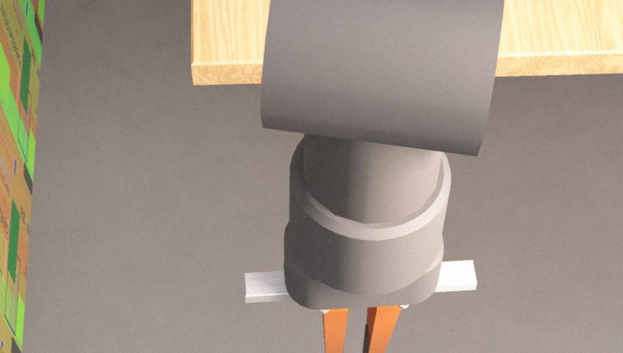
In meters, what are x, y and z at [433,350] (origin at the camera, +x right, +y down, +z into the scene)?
(0.139, 0.199, 1.464)

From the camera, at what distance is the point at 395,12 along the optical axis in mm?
402

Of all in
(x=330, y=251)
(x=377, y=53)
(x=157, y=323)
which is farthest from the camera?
(x=157, y=323)

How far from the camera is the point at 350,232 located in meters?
0.47

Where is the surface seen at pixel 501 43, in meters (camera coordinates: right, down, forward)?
(0.136, -0.095, 0.917)

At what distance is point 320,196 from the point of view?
47.7 centimetres

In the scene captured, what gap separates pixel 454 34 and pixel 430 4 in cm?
1.2

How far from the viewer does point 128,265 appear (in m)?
1.51

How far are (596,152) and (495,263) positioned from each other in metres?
0.20

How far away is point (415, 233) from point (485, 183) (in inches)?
43.40

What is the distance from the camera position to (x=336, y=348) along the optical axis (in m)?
0.58

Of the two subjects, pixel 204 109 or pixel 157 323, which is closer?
pixel 157 323

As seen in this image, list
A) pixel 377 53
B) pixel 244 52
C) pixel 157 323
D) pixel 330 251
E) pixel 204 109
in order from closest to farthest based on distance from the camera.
pixel 377 53 < pixel 330 251 < pixel 244 52 < pixel 157 323 < pixel 204 109

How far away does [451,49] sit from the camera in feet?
1.31

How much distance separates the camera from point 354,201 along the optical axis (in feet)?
1.53

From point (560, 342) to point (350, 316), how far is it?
0.24 m

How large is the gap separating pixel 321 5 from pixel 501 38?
1.756 ft

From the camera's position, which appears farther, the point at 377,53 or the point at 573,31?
the point at 573,31

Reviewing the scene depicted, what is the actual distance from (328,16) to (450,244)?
1144 millimetres

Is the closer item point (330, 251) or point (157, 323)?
point (330, 251)

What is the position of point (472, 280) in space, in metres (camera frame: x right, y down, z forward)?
(0.069, 0.045, 0.552)

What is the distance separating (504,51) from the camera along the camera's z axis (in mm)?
914

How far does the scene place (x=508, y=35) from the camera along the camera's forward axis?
0.92m
